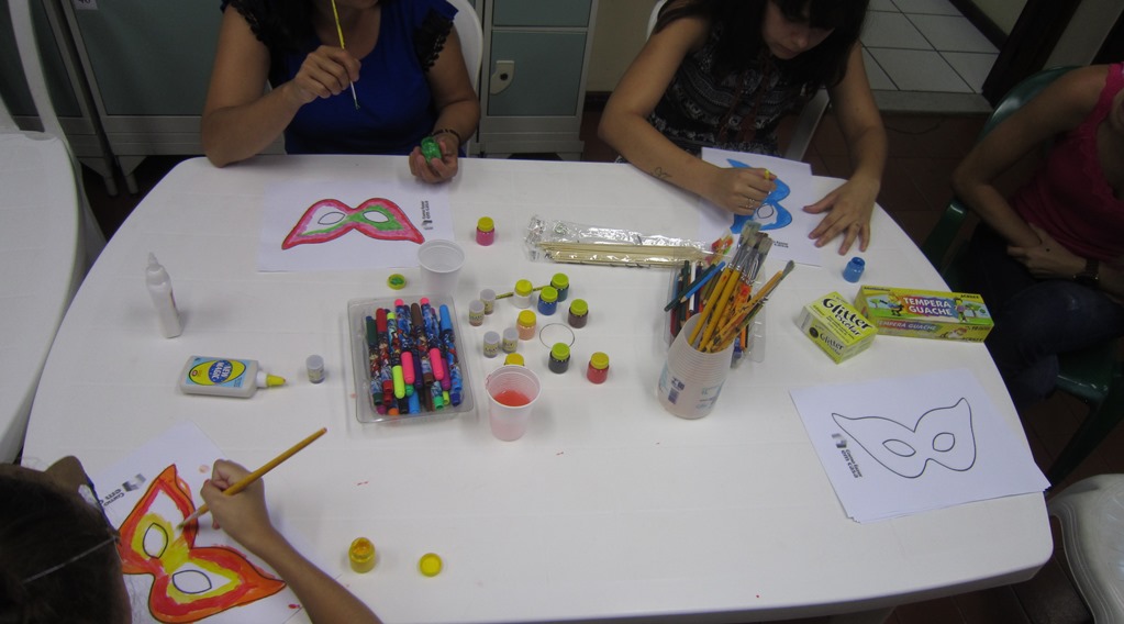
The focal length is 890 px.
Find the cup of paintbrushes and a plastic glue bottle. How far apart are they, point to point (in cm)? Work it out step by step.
Cup of paintbrushes: pixel (692, 376), depth ≈ 102.4 cm
Plastic glue bottle: pixel (225, 377), depth ≈ 102.1 cm
Difference in the image plane ≈ 53.4 cm
Depth difference = 102.4 − 102.1 = 0.3 cm
Distance = √(difference in the image plane² + depth difference²) = √(53.4² + 0.3²) = 53.4 cm
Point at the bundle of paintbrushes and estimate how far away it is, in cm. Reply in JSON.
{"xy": [725, 294], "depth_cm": 100.9}
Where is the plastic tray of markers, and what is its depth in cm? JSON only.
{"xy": [404, 353], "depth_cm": 105.5}
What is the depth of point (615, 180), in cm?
143.9
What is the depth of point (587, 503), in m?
0.971
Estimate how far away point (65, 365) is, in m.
1.024
